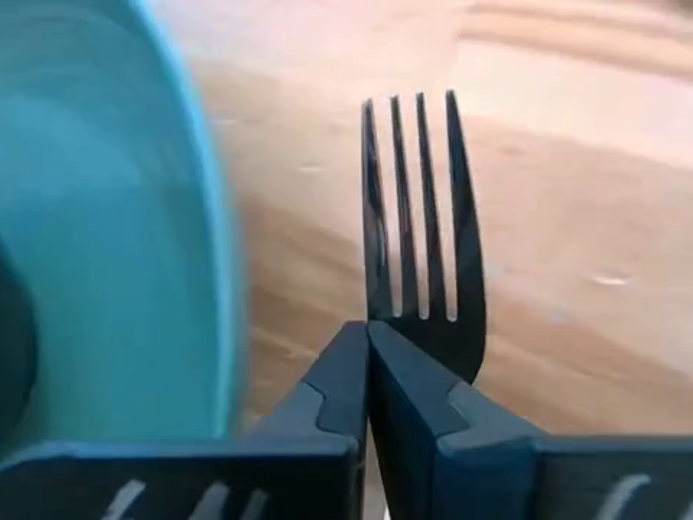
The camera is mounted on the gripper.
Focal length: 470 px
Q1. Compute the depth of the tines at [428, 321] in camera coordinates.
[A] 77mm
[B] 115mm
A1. B

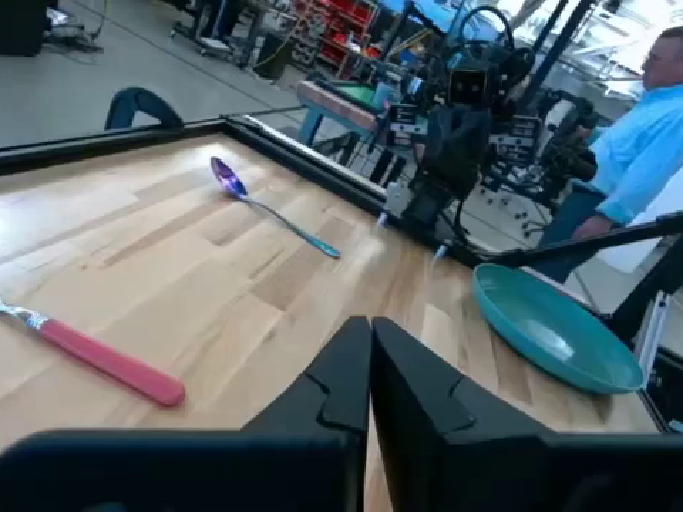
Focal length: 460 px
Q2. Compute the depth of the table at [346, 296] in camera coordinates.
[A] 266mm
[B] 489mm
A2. B

